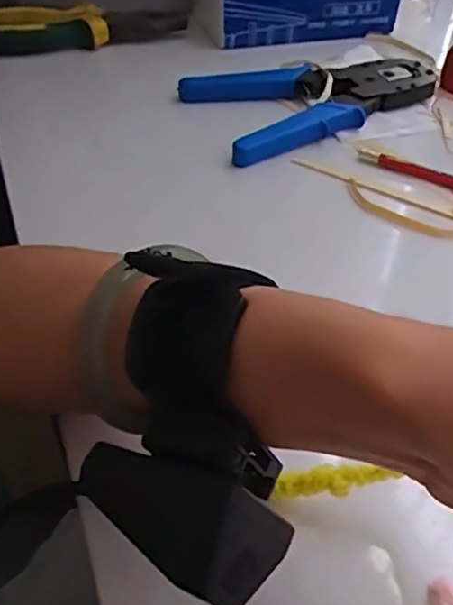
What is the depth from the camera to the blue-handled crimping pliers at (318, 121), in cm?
48.1
